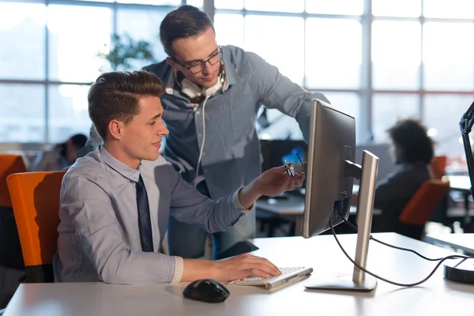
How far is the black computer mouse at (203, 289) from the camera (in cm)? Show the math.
Edges: (185, 287), (229, 294)
Actual size: about 8.9 cm
Size in the image = sqrt((229 - 185)^2 + (294 - 287)^2) = 45 px
Focal length: about 590 px
Depth = focal length * actual size / size in the image = 590 * 8.9 / 45 = 116.7 cm
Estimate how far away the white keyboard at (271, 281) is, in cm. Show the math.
Edges: (228, 283), (312, 269)
Actual size: about 19.3 cm
Size in the image = sqrt((312 - 228)^2 + (283 - 269)^2) = 85 px
Depth = focal length * actual size / size in the image = 590 * 19.3 / 85 = 134.0 cm
